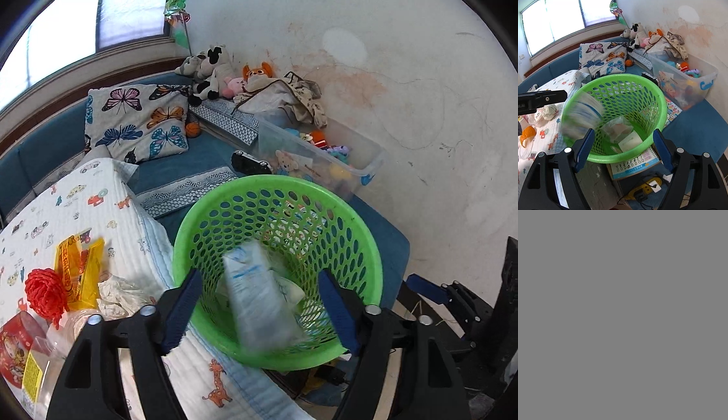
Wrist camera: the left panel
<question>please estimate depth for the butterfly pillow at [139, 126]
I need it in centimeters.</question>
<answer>77.7 cm.</answer>
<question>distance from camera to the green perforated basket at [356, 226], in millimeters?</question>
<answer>280 mm.</answer>
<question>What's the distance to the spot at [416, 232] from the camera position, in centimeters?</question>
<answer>65.1 cm.</answer>
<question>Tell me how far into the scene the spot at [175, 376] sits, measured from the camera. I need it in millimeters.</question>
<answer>130 mm.</answer>
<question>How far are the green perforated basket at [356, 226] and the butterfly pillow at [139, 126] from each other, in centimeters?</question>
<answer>100.5 cm.</answer>
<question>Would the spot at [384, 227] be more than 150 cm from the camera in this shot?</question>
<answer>No.</answer>
